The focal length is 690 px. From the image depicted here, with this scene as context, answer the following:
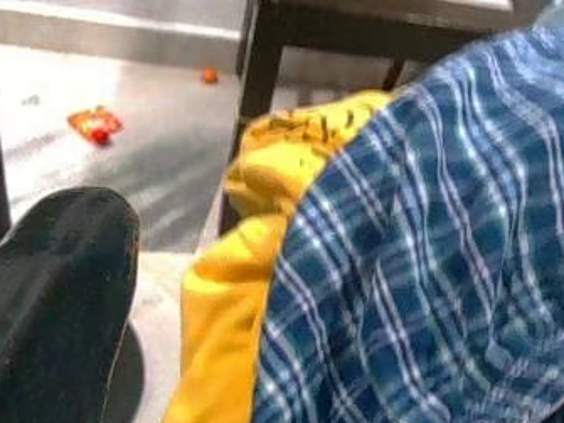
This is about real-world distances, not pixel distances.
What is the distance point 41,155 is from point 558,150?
981 mm

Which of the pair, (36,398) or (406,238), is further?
(406,238)

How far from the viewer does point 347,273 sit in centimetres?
23.8

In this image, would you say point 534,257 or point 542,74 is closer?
point 534,257

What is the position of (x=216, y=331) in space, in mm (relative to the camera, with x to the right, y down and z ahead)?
(-24, 44, 261)

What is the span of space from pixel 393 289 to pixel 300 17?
0.604 metres

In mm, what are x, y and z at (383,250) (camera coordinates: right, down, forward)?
(34, 13, 233)

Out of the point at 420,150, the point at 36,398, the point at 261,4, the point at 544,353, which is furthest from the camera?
the point at 261,4

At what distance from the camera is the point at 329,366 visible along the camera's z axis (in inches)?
9.00

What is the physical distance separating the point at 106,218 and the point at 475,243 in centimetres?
15.7

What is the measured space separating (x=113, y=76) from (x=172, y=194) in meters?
0.303

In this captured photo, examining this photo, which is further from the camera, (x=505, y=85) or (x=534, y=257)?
(x=505, y=85)

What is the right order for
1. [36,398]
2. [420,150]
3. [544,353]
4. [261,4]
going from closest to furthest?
[36,398] → [544,353] → [420,150] → [261,4]

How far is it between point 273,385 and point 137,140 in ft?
3.236

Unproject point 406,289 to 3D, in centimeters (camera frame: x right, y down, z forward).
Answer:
(4.1, 2.5, 22.4)

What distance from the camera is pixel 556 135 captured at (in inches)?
9.40

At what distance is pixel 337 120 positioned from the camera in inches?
13.20

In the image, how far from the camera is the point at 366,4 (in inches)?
31.06

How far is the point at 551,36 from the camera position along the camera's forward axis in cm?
32.3

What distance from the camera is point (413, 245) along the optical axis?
0.229m

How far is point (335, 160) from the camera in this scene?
261 millimetres

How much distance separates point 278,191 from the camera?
29.7cm

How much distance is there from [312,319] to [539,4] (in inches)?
31.09
